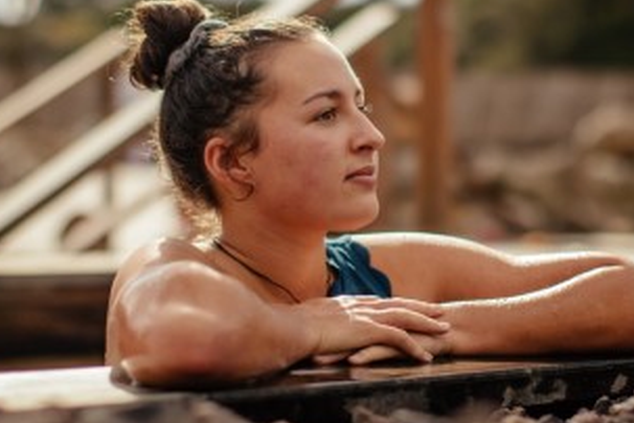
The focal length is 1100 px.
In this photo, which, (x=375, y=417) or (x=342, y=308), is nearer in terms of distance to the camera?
(x=375, y=417)

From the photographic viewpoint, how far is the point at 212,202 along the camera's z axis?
91.6 inches

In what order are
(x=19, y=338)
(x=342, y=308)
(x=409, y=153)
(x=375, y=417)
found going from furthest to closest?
(x=409, y=153)
(x=19, y=338)
(x=342, y=308)
(x=375, y=417)

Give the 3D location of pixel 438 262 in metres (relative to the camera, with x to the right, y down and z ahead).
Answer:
(0.28, 0.12, 2.52)

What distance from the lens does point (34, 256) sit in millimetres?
4966

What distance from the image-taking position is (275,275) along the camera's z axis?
7.48 feet

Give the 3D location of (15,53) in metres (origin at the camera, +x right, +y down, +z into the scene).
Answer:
(-6.98, -3.67, 25.73)

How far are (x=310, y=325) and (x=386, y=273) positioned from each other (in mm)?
638

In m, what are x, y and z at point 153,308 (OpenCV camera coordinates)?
(-0.25, 0.15, 1.68)

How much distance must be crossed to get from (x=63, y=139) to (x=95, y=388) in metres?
14.1

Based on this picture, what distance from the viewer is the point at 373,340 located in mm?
1961

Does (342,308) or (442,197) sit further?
(442,197)

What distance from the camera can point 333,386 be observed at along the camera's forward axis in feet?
5.70

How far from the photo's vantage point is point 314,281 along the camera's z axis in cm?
233

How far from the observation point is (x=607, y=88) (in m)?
17.1

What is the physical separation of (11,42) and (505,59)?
1175 centimetres

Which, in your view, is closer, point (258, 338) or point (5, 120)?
point (258, 338)

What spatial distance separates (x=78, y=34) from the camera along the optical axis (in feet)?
96.7

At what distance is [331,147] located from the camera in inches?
84.6

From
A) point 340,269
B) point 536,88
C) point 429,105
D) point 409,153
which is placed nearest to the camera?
point 340,269

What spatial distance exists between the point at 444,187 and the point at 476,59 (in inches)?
768

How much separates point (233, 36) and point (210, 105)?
5.8 inches

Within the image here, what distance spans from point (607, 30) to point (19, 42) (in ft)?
44.6
